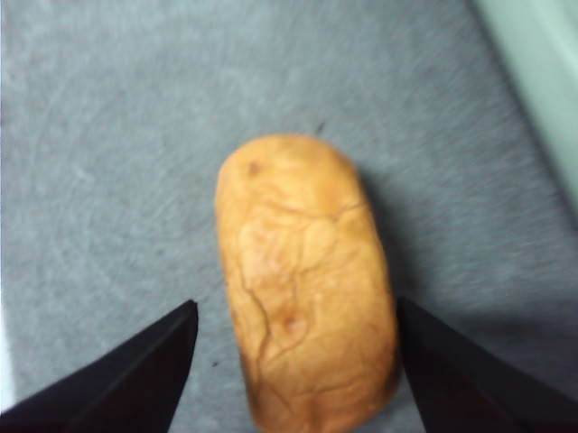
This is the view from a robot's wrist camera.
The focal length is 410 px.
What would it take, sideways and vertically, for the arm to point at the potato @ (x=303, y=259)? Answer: right by 0.1 centimetres, then up by 2.4 centimetres
